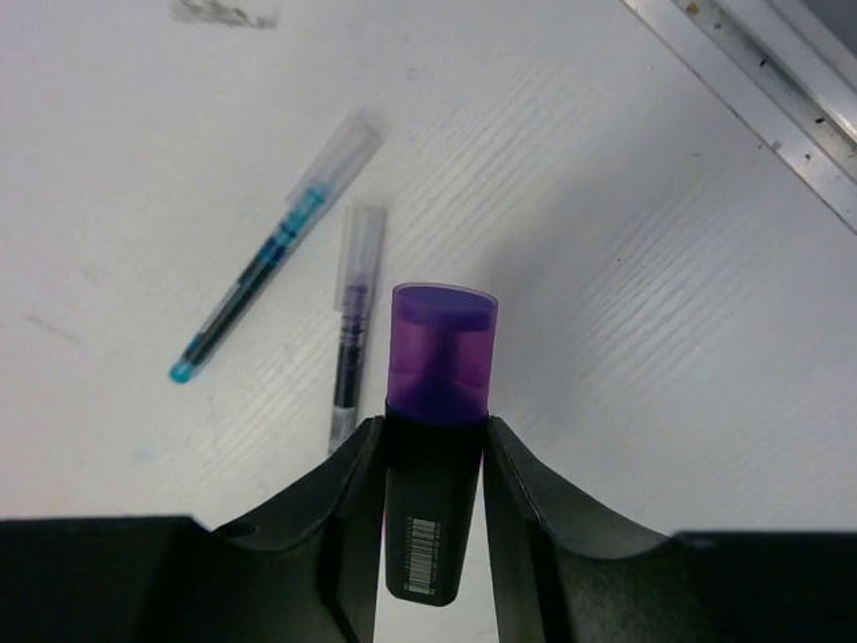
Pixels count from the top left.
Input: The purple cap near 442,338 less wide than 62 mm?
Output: Yes.
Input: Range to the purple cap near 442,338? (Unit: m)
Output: 0.127 m.
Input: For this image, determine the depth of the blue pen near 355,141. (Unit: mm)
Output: 201 mm.
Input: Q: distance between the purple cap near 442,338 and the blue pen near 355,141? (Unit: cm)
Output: 11.0 cm.
